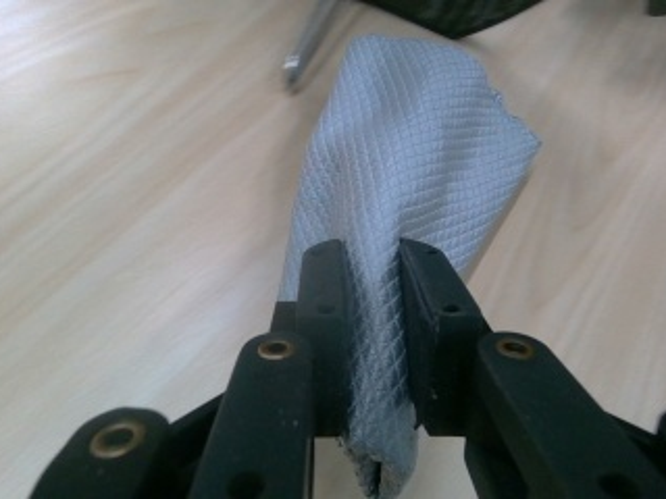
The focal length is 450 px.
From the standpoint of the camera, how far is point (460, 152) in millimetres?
135

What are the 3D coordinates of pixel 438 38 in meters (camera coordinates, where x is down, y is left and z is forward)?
(-0.100, -0.050, 0.213)

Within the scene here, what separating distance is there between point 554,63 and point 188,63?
0.565 feet

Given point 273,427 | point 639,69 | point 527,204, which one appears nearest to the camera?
point 273,427

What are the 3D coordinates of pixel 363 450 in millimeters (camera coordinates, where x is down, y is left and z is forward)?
(37, -6, 84)

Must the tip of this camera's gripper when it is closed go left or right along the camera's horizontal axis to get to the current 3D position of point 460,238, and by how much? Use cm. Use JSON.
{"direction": "right", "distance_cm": 2.8}

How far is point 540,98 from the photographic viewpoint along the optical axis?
0.207m

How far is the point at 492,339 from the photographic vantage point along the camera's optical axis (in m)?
0.071

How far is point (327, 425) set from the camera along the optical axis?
0.076 meters

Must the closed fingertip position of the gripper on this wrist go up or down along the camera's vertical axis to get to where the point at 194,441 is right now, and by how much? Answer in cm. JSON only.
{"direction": "down", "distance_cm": 2.0}

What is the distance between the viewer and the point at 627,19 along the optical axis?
0.824 ft

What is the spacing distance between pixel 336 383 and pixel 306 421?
0.018m

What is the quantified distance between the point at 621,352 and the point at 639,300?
0.024 metres

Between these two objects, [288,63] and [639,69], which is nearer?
[288,63]

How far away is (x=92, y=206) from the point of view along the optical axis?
143 mm

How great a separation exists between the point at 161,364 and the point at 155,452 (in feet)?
0.255

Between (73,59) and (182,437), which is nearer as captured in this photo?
(182,437)

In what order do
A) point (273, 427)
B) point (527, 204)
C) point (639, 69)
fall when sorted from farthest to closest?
point (639, 69) → point (527, 204) → point (273, 427)

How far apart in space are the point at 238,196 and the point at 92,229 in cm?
4.7

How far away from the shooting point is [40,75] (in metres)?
0.162

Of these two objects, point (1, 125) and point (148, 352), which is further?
point (1, 125)

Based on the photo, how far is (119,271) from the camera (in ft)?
0.443

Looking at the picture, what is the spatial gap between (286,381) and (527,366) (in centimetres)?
3.4

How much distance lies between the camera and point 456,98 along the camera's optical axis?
0.133 m

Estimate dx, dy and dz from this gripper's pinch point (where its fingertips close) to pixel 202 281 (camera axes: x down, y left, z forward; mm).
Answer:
(2, 48, 25)

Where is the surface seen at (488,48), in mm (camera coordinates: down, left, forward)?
(-96, -74, 217)

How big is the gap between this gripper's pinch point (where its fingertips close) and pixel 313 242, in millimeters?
17
